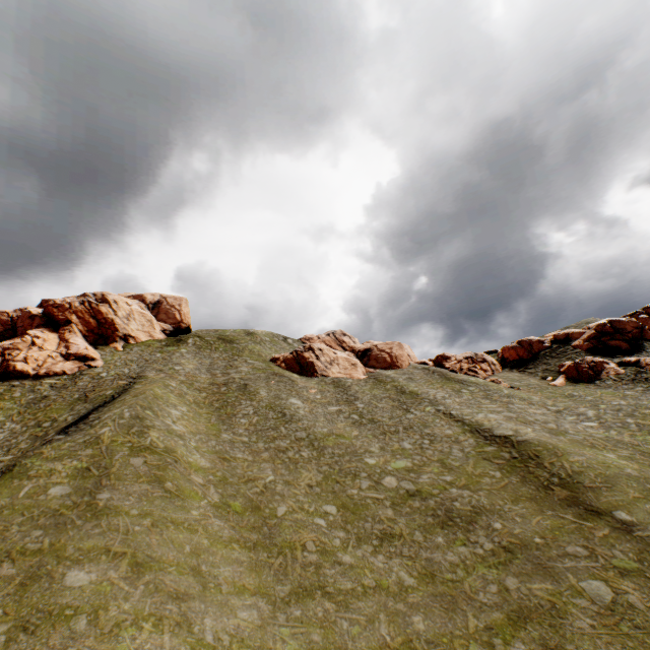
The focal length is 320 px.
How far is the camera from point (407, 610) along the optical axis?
15.9 metres

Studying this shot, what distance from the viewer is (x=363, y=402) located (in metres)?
42.9

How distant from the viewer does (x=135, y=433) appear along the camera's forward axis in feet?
86.7

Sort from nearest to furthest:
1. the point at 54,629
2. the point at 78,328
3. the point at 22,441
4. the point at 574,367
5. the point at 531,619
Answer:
1. the point at 54,629
2. the point at 531,619
3. the point at 22,441
4. the point at 574,367
5. the point at 78,328

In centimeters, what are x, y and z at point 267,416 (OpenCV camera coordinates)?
(-654, 1047, 3703)

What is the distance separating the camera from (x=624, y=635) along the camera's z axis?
1397 centimetres

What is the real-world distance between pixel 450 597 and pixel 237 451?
19.7m

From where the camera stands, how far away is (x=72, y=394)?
42375 mm

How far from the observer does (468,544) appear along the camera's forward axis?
19656 millimetres

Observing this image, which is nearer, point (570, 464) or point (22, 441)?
point (570, 464)

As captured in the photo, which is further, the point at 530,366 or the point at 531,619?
the point at 530,366

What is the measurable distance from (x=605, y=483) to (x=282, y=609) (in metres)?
23.1

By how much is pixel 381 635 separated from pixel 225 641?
6.88m

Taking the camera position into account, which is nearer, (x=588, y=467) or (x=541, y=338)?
(x=588, y=467)

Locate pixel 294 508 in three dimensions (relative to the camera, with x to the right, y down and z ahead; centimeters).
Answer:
(-220, 1304, 2312)

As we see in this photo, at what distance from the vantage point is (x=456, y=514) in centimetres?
2222

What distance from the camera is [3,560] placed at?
14.7m

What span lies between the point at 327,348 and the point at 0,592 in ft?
165

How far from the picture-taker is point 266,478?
26.3 m

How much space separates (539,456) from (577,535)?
27.0 ft

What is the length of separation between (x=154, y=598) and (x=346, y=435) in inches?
880

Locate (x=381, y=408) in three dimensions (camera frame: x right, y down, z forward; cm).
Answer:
(704, 1047, 4059)

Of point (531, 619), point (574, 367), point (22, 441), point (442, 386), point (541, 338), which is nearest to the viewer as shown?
point (531, 619)
